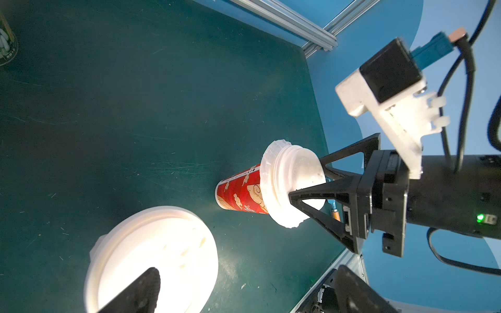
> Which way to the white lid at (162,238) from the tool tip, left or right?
Left, no doubt.
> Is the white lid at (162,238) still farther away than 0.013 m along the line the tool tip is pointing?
yes
